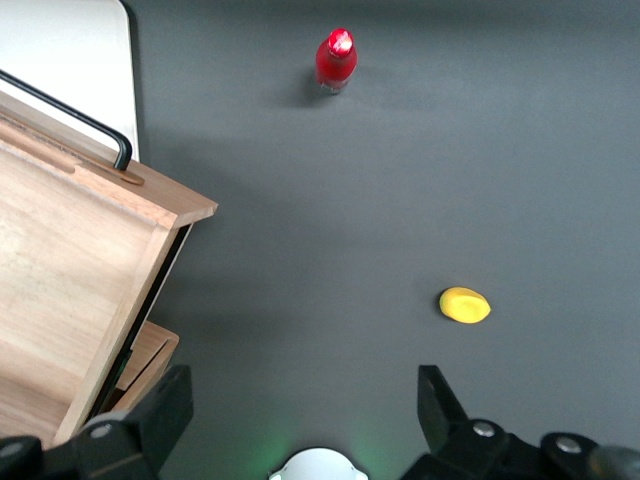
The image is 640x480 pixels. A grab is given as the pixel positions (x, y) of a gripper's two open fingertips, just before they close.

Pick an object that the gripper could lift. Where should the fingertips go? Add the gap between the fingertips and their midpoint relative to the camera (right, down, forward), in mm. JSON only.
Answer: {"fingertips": [[316, 48], [360, 62]], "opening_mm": 53, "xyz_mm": [16, -212, 439]}

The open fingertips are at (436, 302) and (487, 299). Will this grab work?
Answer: Yes

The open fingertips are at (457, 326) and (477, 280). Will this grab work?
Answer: Yes

